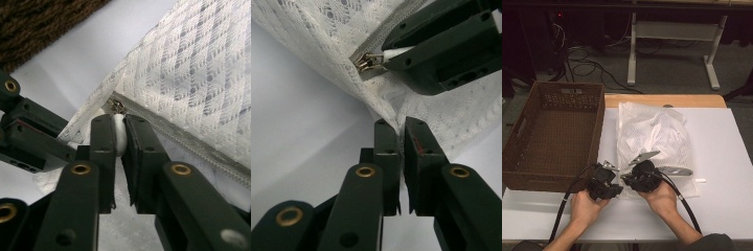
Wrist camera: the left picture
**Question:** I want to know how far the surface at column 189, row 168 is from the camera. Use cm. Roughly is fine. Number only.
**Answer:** 7

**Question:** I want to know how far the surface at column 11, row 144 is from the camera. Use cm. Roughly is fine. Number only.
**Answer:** 9

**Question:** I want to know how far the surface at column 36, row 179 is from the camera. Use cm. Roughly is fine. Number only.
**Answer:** 14

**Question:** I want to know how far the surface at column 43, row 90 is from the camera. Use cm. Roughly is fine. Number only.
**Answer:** 16

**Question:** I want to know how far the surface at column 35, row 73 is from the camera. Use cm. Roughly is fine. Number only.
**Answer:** 17

